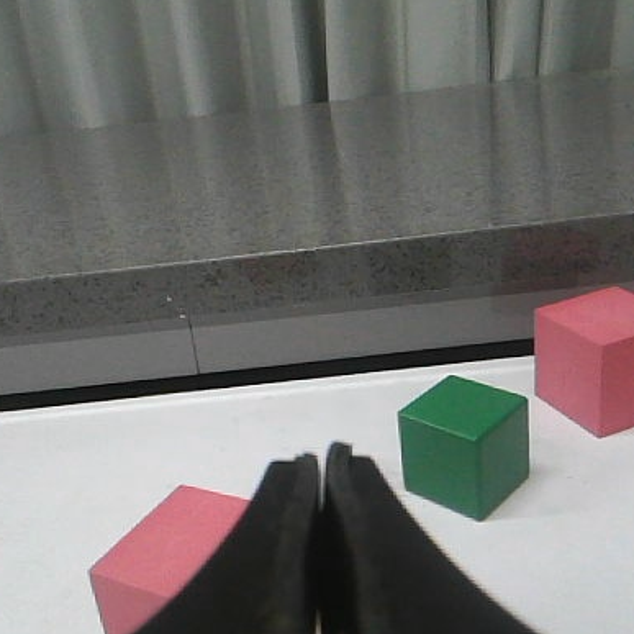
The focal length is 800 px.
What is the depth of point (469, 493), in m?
0.403
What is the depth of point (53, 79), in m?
1.102
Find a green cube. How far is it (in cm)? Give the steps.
Location: (466, 430)
Opposite edges: (463, 379), (463, 513)
Span in pixels = 513 - 379 = 134 px
Real span ≈ 7.0 cm
Distance = focal length · real span / span in pixels = 800 · 7.0 / 134 = 41.8 cm
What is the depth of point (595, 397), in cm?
45.1
